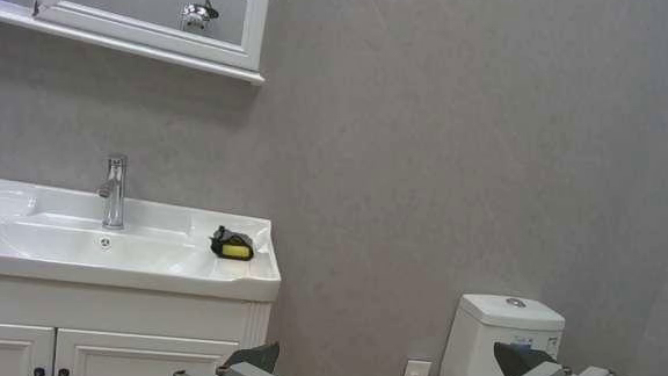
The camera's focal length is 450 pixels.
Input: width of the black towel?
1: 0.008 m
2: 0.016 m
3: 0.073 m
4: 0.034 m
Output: 3: 0.073 m
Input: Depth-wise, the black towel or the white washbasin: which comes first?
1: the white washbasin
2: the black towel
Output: 1: the white washbasin
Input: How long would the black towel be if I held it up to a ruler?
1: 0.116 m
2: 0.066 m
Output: 1: 0.116 m
